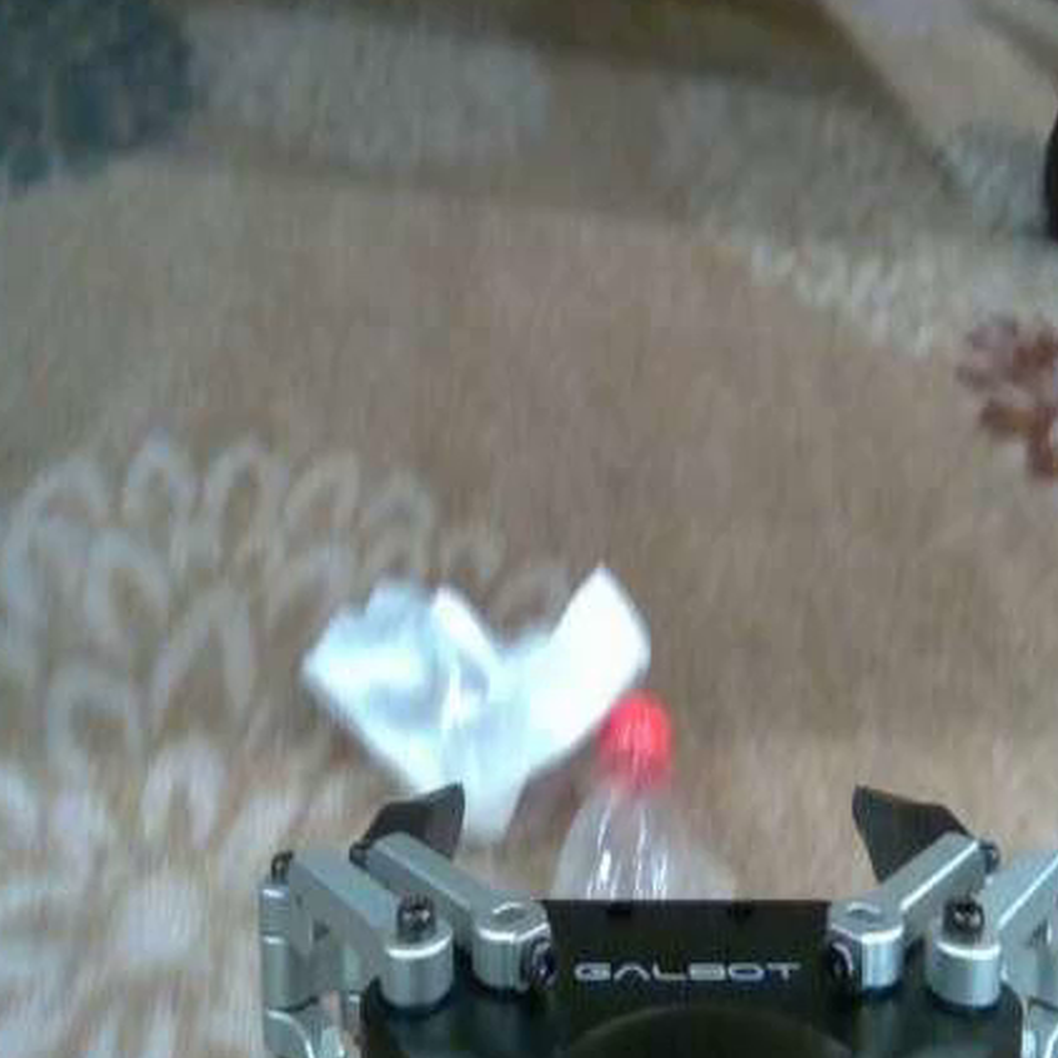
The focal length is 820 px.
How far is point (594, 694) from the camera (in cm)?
33.4
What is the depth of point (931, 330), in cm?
67.6
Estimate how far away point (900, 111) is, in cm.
96.8
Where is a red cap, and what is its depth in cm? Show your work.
Pixel: (637, 735)
Edges: (599, 738), (669, 738)
Size in pixels = 669 - 599 = 70 px
Real size ≈ 3.0 cm
Depth = focal length · real size / size in pixels = 820 · 3.0 / 70 = 35.1 cm
